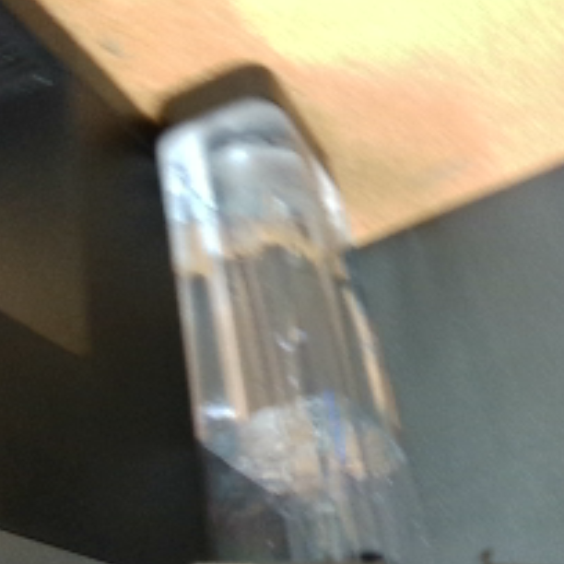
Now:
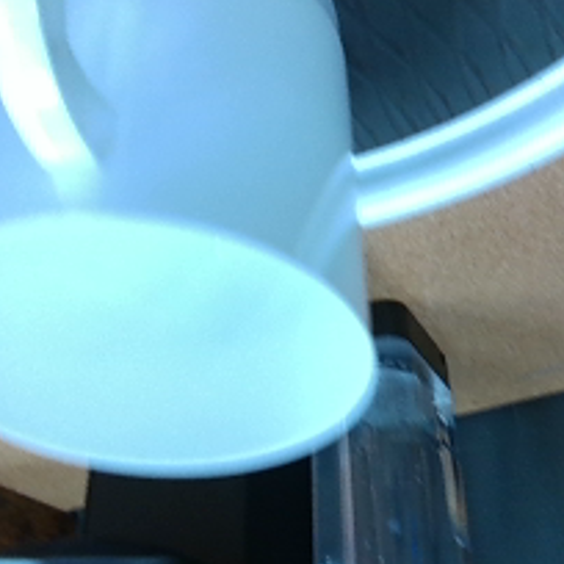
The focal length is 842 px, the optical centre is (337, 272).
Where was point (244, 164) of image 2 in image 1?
out of view
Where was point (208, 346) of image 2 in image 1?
out of view
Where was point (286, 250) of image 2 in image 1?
out of view
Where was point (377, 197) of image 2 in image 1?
out of view
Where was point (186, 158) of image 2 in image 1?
out of view
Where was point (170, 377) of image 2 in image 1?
out of view
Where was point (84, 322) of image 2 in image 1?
out of view
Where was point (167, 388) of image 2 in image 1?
out of view
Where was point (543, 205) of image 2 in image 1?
out of view
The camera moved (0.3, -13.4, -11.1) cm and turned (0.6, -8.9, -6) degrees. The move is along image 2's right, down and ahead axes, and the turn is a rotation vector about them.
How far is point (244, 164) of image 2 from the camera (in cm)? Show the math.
Match in image 1: out of view, so can't triangulate
Depth by eye ≈ 12.0 cm
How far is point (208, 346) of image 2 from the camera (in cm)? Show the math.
Match in image 1: out of view, so can't triangulate
Depth by eye ≈ 17.2 cm
